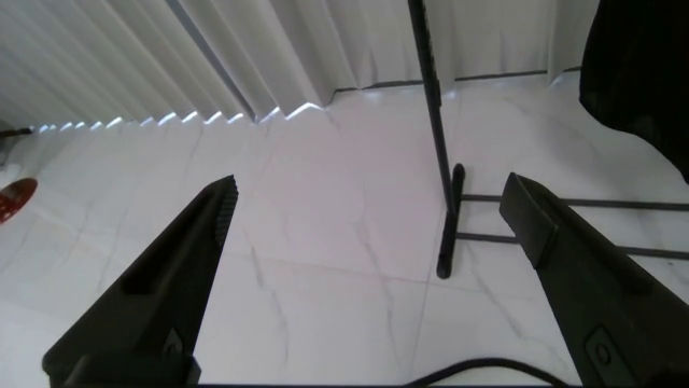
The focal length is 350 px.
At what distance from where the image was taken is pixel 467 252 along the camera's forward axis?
1.027 metres

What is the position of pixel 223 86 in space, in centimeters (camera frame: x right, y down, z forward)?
(-58.8, -53.9, 171.3)

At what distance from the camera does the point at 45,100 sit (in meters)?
2.263

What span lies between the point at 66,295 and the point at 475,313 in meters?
1.645

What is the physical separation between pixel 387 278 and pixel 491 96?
2.766 feet

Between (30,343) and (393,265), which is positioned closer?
(393,265)

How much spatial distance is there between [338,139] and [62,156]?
1.971 m

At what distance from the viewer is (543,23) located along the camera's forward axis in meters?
1.204

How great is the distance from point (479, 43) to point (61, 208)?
225.8 centimetres

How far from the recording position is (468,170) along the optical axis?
1.203 m

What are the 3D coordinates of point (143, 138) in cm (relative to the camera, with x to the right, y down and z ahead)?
(-117.4, -34.1, 204.5)

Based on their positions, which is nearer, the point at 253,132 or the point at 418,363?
the point at 418,363

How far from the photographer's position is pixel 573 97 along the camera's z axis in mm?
1241

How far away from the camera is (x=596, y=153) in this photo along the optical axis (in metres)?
1.083

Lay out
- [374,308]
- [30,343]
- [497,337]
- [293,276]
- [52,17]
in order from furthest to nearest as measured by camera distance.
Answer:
[52,17]
[30,343]
[293,276]
[374,308]
[497,337]

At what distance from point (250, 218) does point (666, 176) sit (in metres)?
1.354

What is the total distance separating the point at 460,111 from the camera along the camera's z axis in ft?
4.527

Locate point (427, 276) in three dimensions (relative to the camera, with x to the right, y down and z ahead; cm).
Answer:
(24.9, 23.5, 102.6)

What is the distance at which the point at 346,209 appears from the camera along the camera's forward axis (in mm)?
1271

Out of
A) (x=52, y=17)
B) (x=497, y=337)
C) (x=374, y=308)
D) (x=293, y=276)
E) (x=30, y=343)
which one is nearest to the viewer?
(x=497, y=337)

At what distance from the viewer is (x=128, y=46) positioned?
168.0 cm

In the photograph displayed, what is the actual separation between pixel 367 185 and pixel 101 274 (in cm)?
120.4

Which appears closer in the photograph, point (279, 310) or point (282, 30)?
point (279, 310)
